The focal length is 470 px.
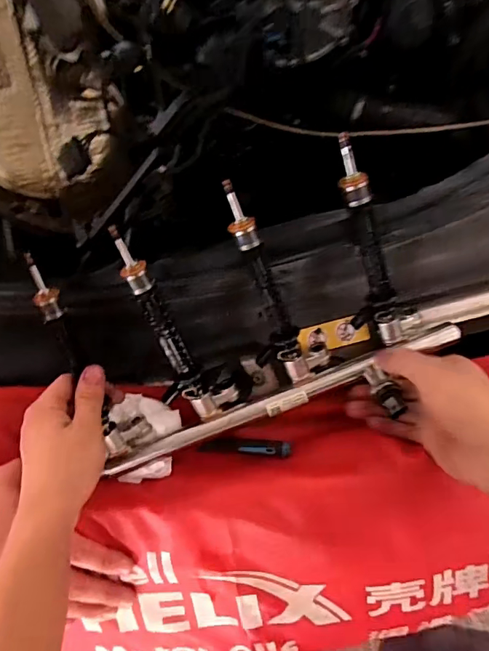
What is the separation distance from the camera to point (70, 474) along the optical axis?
0.336 meters

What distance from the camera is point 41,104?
19.00 inches

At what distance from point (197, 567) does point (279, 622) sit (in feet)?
0.303

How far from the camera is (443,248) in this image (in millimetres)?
437

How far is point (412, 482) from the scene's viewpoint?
37.1 centimetres

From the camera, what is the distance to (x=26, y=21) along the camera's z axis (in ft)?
1.434

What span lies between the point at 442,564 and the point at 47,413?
34.9 centimetres

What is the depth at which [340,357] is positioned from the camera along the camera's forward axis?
443 mm

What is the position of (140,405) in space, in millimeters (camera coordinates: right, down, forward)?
(-98, 76, 441)

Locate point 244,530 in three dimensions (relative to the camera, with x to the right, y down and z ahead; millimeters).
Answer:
(0, 171, 388)

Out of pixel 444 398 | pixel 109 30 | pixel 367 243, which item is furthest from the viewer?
pixel 109 30

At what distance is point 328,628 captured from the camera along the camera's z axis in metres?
0.423

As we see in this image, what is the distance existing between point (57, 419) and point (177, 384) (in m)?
0.104

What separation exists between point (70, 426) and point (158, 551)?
135 millimetres

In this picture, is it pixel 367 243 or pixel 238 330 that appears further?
pixel 238 330

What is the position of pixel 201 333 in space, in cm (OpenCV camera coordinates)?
(-3.9, 0.8, 43.2)

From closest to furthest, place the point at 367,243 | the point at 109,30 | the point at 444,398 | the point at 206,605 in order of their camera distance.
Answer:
the point at 444,398, the point at 367,243, the point at 206,605, the point at 109,30

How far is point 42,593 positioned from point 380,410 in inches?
11.00

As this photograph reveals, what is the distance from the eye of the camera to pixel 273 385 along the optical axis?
1.491 feet

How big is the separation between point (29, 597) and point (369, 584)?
0.885 ft

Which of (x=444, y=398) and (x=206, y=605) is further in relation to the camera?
(x=206, y=605)

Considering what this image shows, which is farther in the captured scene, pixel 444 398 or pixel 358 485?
pixel 358 485

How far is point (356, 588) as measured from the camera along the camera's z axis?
0.402 meters
